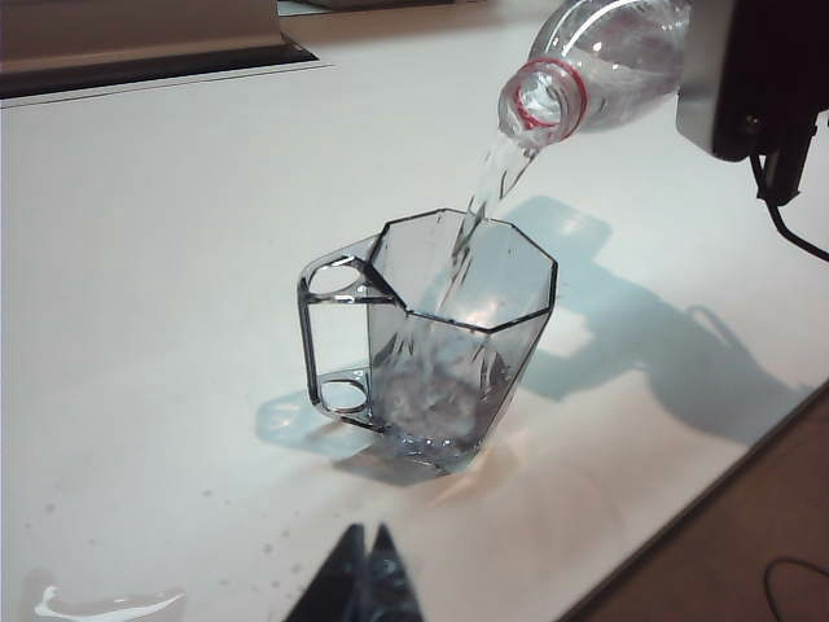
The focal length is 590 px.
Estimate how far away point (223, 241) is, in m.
0.395
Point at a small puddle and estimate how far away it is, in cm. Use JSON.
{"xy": [92, 601], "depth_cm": 22.4}
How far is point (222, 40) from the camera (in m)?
0.656
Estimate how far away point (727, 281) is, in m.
0.442
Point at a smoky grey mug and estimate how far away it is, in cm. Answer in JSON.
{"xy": [446, 336], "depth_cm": 22.0}
